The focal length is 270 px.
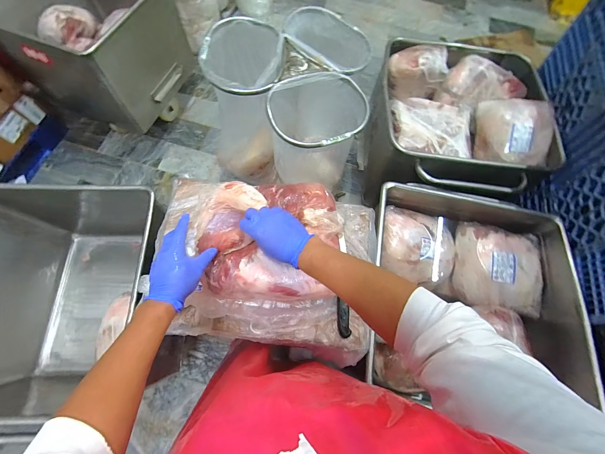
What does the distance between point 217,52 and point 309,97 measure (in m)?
0.40

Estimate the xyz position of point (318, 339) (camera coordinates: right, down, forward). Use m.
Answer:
(0.040, 0.282, 0.665)

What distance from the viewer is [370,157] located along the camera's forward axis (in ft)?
4.09

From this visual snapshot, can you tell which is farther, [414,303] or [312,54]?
[312,54]

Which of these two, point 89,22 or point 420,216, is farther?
point 89,22

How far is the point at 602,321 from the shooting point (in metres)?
0.74

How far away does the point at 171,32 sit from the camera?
1.28 metres

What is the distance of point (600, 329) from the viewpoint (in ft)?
2.39

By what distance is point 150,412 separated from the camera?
1.22m

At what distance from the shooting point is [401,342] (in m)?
0.35

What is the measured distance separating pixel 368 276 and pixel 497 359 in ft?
0.56

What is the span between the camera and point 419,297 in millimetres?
342

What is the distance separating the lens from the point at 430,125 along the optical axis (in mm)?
1004

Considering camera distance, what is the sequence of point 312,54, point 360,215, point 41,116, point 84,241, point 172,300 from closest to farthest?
point 172,300 < point 360,215 < point 312,54 < point 84,241 < point 41,116

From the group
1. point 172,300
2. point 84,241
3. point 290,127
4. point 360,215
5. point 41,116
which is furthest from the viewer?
point 41,116

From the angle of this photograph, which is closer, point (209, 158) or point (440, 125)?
point (440, 125)

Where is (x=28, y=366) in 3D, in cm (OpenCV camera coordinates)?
(-108.1, 55.2, 105.1)

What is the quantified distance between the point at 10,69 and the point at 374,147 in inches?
68.12

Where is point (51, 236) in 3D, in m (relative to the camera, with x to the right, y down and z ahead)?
(-1.075, 0.039, 1.141)

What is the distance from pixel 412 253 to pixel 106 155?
1.73m

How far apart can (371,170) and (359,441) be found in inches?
45.99

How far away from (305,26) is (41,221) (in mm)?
1319

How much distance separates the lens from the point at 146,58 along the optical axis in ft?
3.98
